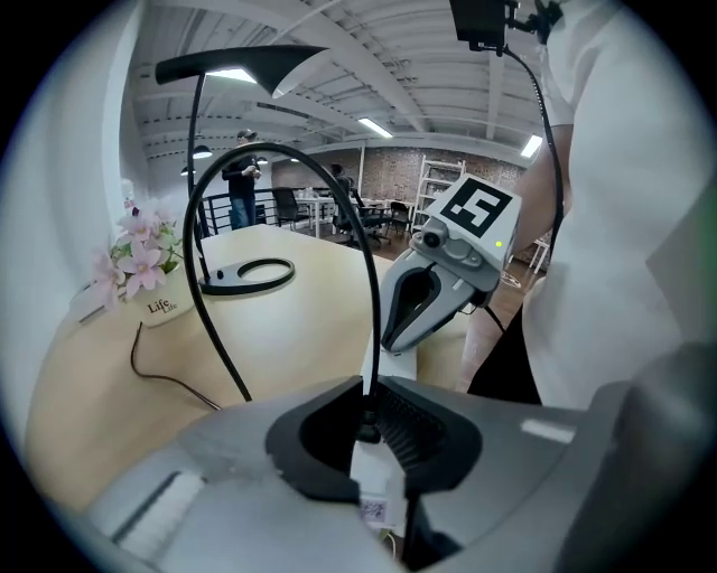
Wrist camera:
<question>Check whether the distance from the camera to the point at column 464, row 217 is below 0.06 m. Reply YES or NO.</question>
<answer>NO</answer>
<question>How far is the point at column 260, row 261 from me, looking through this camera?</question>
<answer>Around 0.39 m.</answer>
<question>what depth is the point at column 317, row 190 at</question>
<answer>I'd estimate 2.94 m.</answer>
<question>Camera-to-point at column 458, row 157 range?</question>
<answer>Estimated at 2.90 m.</answer>
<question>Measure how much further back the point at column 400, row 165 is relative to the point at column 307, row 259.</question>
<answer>3.12 m farther.</answer>
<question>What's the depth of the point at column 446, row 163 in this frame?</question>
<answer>The camera is 2.87 m from the point at column 446, row 163.</answer>
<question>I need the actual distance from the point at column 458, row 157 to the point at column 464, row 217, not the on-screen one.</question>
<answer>~4.51 m</answer>
